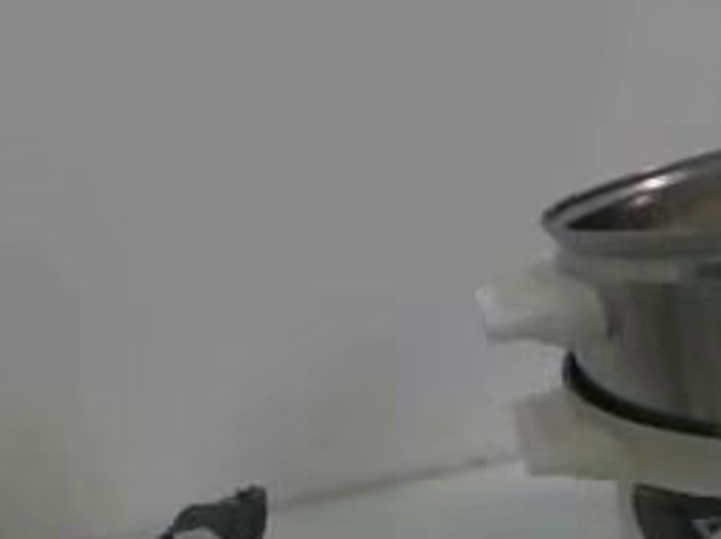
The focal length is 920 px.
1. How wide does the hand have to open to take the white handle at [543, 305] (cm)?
Around 4.3 cm across.
